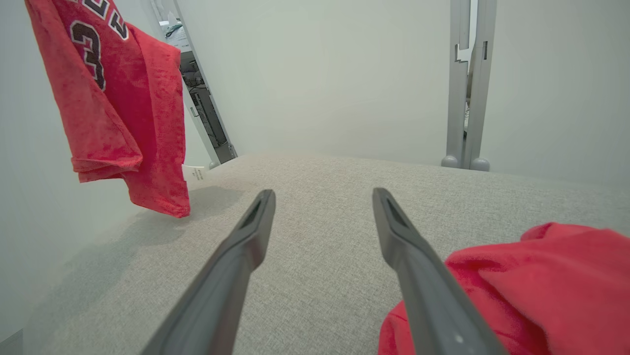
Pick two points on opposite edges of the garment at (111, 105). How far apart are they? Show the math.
Physical size: about 14.2 cm
Edges: (62, 120), (181, 86)
Size in the image = sqrt((181 - 62)^2 + (120 - 86)^2) = 124 px
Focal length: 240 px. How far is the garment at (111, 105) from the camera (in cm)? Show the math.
Depth = focal length * physical size / size in the image = 240 * 14.2 / 124 = 27.5 cm
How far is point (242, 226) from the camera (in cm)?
8.7
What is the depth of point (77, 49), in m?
0.261
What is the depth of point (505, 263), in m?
0.102
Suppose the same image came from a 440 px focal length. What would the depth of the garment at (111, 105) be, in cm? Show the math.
Depth = focal length * physical size / size in the image = 440 * 14.2 / 124 = 50.4 cm
